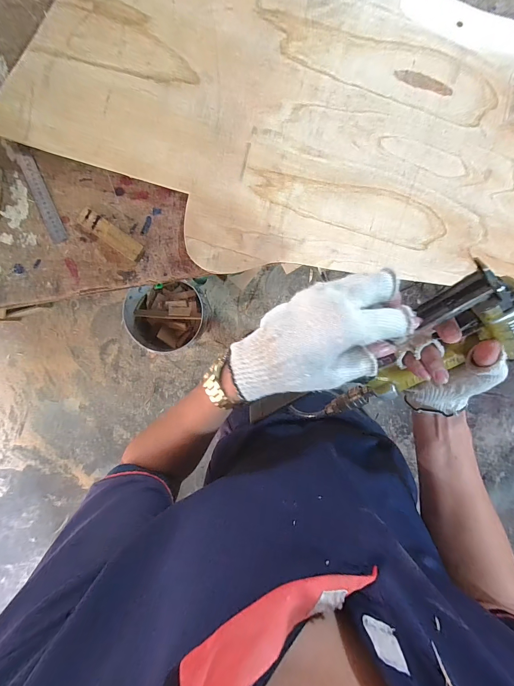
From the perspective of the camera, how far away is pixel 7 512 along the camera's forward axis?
132.9cm

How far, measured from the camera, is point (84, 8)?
49.5cm

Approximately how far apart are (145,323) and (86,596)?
98.8 cm

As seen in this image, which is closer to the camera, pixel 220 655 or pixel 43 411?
pixel 220 655

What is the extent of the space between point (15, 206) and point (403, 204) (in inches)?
29.86

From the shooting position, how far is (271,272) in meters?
1.317

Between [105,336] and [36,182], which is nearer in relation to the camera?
[36,182]

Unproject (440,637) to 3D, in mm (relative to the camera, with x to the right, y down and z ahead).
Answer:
(111, 177, 175)

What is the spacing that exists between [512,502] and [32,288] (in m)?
2.058

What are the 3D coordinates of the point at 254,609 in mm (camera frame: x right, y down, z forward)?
(-1, 140, 153)

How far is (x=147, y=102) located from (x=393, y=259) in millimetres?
554

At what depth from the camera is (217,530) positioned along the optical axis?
242 millimetres

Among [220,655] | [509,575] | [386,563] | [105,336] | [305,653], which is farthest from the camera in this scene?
[105,336]

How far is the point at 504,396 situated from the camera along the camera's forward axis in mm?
1367

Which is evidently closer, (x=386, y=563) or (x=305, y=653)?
(x=305, y=653)

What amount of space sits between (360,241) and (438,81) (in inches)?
12.78

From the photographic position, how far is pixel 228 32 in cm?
51.9

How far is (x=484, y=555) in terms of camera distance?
31.7 cm

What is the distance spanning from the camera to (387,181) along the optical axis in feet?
1.894

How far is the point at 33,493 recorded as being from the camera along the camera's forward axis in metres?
1.339

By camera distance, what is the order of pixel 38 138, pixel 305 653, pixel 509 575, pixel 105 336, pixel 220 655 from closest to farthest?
pixel 220 655 < pixel 305 653 < pixel 509 575 < pixel 38 138 < pixel 105 336

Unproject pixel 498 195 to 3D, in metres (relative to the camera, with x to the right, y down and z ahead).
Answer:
(0.494, -0.301, 0.593)

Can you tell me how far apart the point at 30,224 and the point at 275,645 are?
28.52 inches
